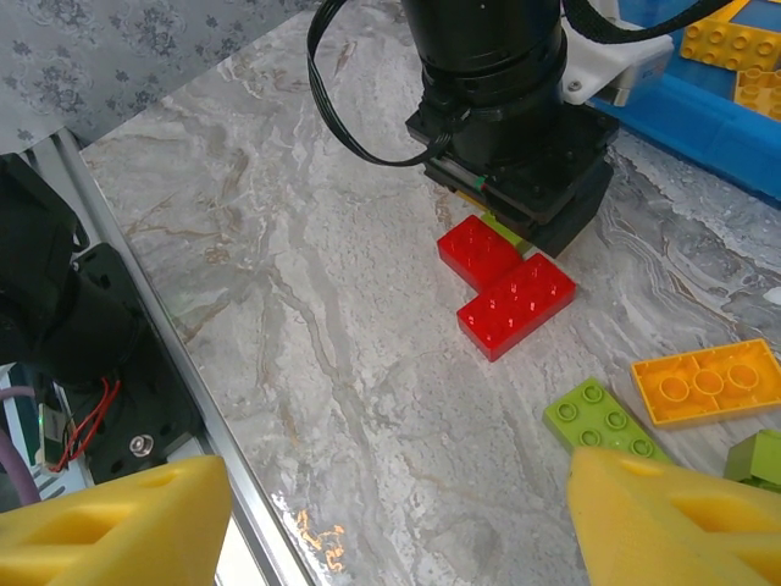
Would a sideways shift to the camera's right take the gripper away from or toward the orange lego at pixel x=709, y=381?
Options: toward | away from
toward
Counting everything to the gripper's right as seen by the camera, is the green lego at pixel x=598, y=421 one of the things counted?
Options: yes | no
yes
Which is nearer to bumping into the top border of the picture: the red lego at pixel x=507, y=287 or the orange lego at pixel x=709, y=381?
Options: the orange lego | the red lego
the red lego
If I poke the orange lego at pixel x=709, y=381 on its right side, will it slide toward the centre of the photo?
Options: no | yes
yes
